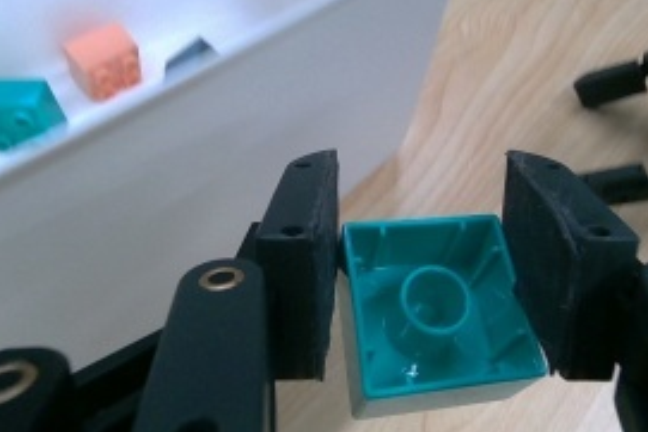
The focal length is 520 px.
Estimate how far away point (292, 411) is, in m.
0.215
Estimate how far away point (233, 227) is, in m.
0.191
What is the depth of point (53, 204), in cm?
11.4
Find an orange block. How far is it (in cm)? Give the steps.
Location: (101, 51)
Edge pixels: (76, 76), (135, 46)
Apparent span = √((135 − 76)² + (76 − 46)²) = 66 px
Physical span ≈ 3.5 cm
Depth = focal length × physical span ÷ apparent span = 520 × 3.5 ÷ 66 = 27.6 cm
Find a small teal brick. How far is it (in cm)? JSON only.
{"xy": [13, 108], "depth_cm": 24.3}
